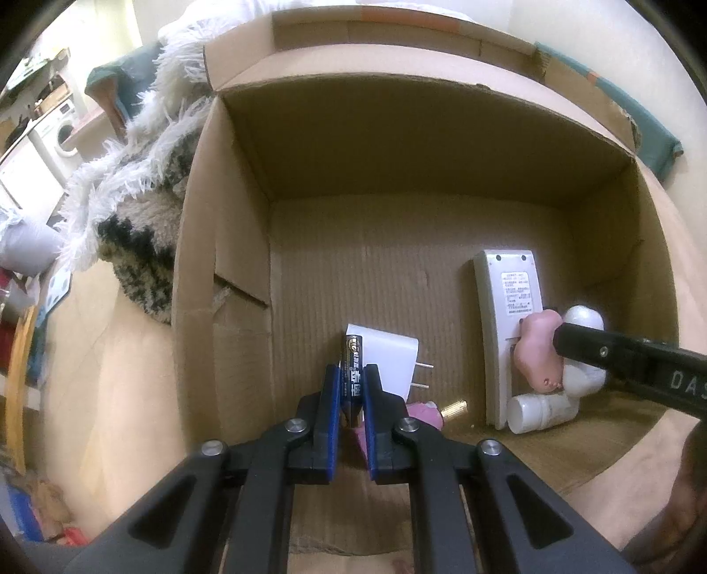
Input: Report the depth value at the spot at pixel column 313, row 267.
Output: 179mm
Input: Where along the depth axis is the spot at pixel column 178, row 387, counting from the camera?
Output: 68mm
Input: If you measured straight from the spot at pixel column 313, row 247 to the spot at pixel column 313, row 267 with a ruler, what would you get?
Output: 14mm
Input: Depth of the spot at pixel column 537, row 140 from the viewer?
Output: 114mm
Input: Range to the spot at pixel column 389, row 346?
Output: 147mm
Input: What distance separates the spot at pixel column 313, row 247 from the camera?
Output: 182mm
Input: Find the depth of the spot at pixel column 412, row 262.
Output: 181mm
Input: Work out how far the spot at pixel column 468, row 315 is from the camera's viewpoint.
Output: 175mm
